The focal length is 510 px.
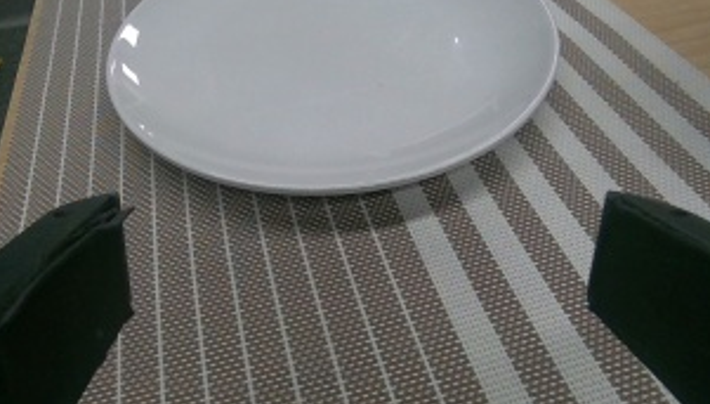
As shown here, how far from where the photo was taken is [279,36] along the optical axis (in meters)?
0.25

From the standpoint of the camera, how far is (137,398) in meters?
0.14

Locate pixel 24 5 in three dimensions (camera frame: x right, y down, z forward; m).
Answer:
(-0.948, -0.563, 1.356)

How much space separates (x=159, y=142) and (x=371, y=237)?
0.282ft

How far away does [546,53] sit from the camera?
0.714 feet

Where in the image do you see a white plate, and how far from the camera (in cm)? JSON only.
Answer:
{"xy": [333, 53], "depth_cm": 24.1}

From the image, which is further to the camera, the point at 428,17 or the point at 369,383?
the point at 428,17

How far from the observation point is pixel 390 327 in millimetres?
160

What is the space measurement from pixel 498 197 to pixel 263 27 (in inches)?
5.81

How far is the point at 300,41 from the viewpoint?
0.815 feet

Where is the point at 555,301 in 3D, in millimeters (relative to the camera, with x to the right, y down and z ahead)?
(61, 30, 165)

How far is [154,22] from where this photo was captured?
24.4 cm

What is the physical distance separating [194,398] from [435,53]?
0.18m

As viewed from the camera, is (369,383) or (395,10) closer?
(369,383)

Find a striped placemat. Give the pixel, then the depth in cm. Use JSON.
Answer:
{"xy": [333, 350], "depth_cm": 15.5}

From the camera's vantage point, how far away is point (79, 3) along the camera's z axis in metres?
0.29

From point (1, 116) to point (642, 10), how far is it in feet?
4.27

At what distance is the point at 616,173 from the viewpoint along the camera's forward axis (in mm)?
198

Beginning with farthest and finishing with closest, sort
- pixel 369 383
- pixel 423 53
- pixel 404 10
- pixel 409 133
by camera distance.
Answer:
pixel 404 10 → pixel 423 53 → pixel 409 133 → pixel 369 383
